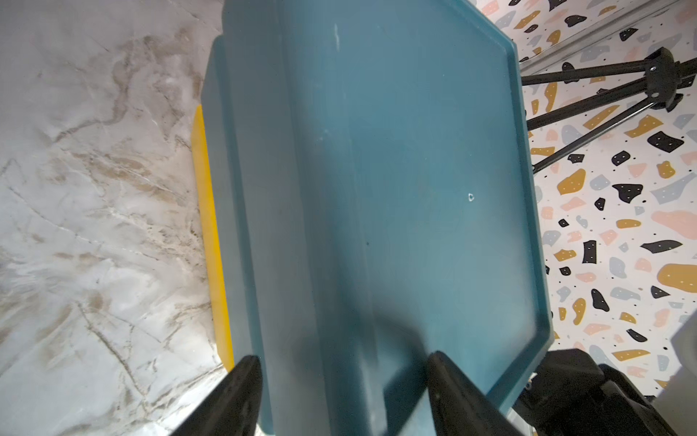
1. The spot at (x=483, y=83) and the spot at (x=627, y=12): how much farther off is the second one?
329 millimetres
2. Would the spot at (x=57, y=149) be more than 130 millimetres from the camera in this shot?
yes
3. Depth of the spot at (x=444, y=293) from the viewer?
101 millimetres
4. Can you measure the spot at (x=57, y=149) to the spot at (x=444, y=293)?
290 millimetres
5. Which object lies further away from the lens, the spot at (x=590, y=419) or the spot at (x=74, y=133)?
the spot at (x=74, y=133)
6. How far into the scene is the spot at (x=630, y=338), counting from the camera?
552 millimetres
